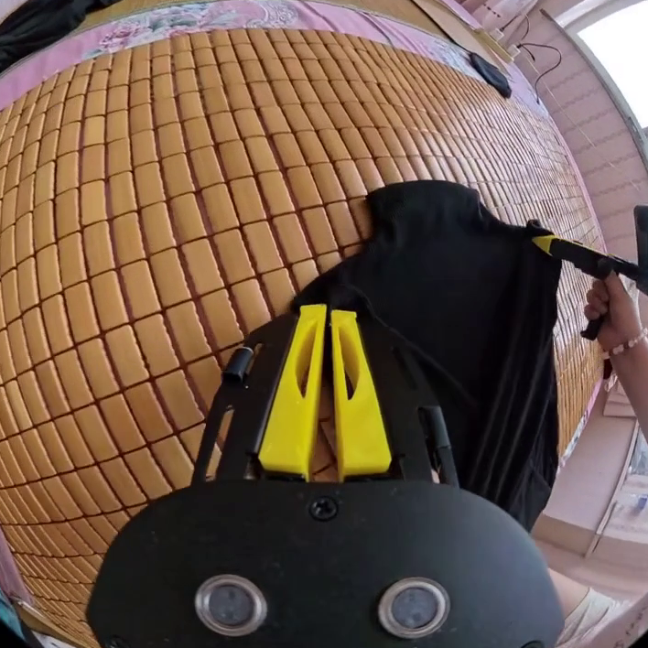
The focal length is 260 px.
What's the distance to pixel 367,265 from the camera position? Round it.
17 cm.
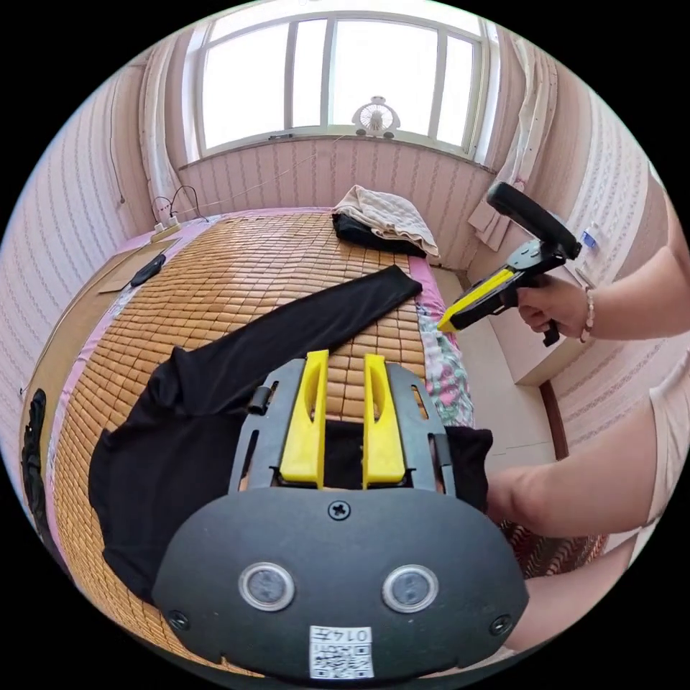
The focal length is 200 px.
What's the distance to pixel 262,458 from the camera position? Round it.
6 cm.
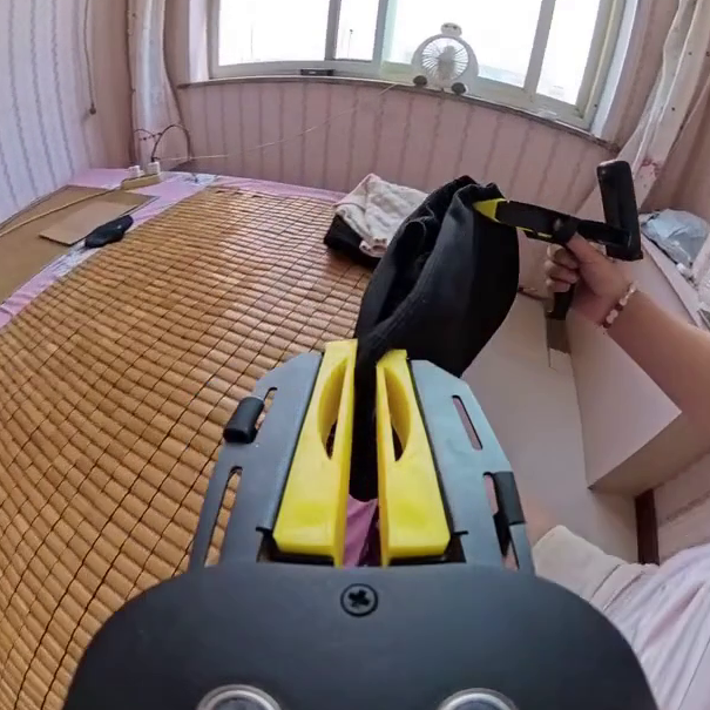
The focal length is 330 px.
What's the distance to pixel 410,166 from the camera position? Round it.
128 cm.
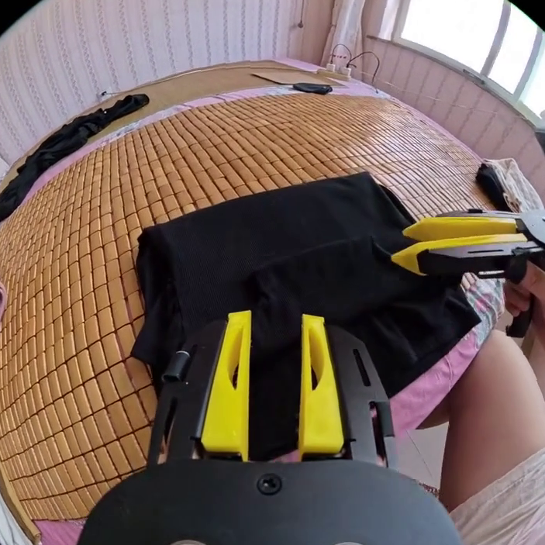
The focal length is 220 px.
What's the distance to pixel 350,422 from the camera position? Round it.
6 cm.
